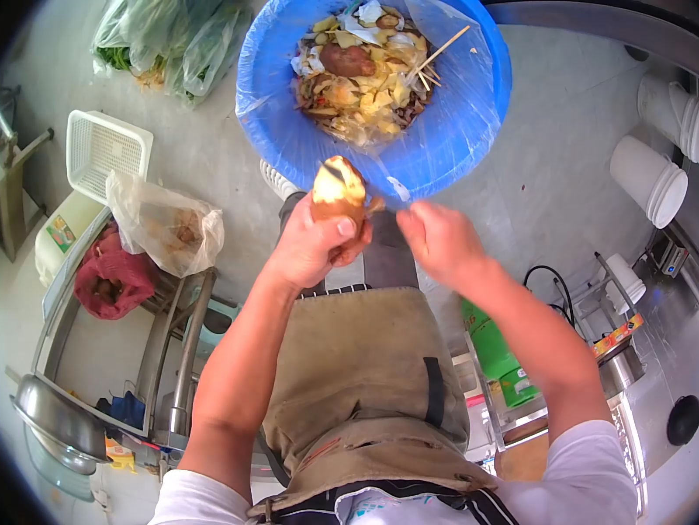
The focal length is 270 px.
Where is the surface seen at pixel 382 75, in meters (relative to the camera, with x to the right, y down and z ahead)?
(0.058, -0.356, 0.422)

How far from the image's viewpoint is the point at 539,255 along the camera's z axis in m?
1.252

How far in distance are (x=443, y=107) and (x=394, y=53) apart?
15.2 cm

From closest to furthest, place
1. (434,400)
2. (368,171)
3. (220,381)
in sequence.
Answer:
(220,381)
(434,400)
(368,171)

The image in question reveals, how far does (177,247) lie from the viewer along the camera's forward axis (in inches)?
34.80

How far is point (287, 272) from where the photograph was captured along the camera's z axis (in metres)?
0.264

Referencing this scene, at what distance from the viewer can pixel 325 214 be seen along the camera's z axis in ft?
0.792

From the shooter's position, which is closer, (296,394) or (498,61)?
(498,61)

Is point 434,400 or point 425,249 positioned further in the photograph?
point 434,400

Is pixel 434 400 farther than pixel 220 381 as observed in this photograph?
Yes

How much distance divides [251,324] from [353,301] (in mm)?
256

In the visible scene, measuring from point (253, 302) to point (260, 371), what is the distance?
82 millimetres

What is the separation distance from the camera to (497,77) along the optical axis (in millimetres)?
294

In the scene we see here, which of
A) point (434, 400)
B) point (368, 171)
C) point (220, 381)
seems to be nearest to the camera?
point (220, 381)

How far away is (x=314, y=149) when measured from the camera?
0.465m

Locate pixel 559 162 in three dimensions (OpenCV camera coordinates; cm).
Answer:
(88.0, -42.3, 82.0)

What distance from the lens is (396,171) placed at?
0.485 metres

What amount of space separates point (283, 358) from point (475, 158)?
1.554 feet

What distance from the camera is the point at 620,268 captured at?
1435mm

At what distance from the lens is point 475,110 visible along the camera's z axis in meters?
0.378

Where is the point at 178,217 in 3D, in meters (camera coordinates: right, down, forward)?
(-0.659, -0.167, 0.875)

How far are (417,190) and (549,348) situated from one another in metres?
0.325

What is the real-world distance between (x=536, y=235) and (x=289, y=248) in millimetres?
1349
